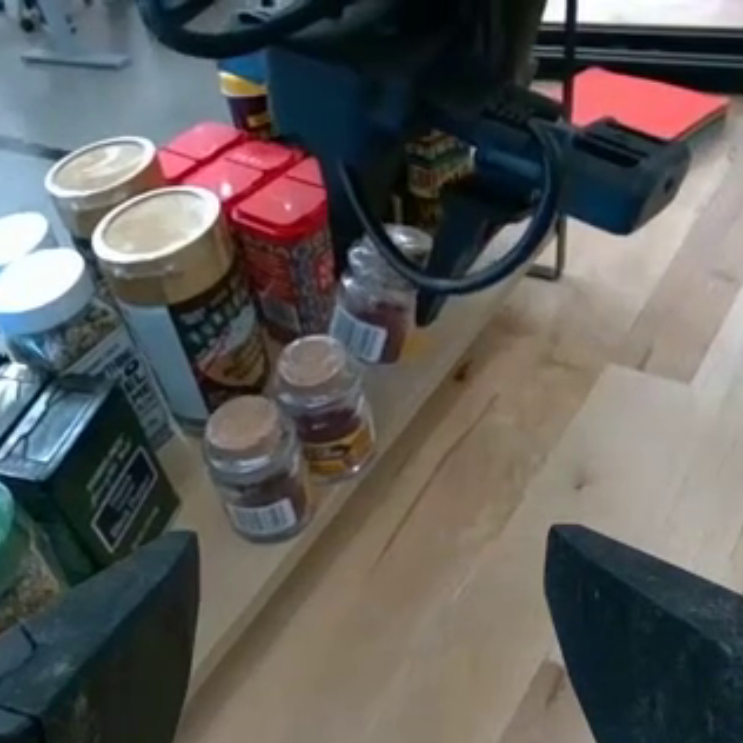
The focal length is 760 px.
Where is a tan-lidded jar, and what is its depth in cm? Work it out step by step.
Position in the image: (161, 243)
Edge pixels: (133, 328), (240, 280)
Apparent size = √((240 - 133)² + (328 - 280)²) = 117 px
Real size ≈ 5.2 cm
Depth = focal length · real size / apparent size = 760 · 5.2 / 117 = 33.8 cm
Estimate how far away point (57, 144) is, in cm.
295.2
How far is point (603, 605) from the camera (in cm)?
8.8
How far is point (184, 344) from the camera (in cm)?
33.9
